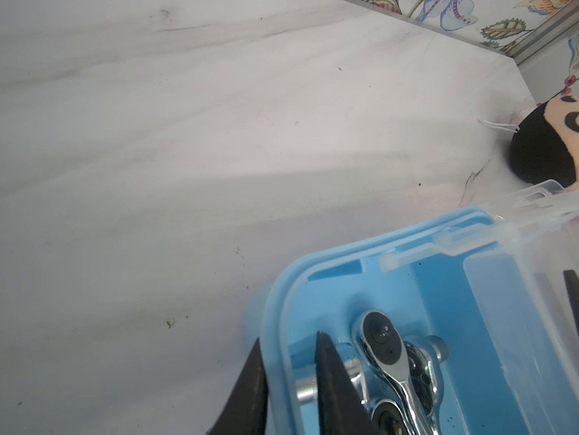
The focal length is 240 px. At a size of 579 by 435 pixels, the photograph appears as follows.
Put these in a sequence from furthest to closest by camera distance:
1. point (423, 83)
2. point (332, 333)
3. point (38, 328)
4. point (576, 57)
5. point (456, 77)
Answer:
point (576, 57) > point (456, 77) > point (423, 83) > point (332, 333) > point (38, 328)

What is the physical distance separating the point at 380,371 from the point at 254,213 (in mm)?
116

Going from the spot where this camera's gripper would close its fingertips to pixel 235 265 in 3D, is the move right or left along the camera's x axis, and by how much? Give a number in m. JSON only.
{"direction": "left", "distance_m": 0.034}

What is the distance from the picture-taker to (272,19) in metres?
0.22

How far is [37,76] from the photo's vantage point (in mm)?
136

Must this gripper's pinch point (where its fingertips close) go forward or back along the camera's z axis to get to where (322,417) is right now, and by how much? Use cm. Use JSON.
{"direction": "back", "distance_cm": 2.0}

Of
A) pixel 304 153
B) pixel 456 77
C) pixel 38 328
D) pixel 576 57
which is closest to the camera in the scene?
pixel 38 328

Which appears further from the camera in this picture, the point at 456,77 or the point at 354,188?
the point at 456,77

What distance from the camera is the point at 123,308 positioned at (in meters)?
0.12

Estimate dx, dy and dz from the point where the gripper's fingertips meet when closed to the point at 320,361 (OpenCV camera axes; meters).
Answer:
(0.009, -0.004, -0.014)

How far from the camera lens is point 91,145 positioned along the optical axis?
13.6cm

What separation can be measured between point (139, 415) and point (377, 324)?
0.13m

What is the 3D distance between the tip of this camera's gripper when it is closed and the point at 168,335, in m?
0.07

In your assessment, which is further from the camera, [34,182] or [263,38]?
[263,38]

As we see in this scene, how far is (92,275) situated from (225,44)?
0.582 ft

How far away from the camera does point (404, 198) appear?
0.22 metres

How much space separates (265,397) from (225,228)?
0.309 feet

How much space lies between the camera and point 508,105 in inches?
14.80

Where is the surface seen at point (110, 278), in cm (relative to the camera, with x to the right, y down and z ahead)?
(-8.9, 2.8, 12.4)

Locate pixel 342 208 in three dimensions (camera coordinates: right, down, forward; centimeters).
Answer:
(4.2, -0.7, 19.0)

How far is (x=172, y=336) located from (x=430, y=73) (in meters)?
0.38

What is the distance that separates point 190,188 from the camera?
15.0 cm

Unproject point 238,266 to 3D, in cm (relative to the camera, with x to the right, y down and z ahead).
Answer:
(-3.1, 2.7, 14.9)

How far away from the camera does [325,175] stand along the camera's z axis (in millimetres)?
193

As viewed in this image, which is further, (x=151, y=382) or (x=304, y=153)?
(x=304, y=153)

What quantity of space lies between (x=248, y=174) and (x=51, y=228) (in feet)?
0.34

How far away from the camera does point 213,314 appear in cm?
13.7
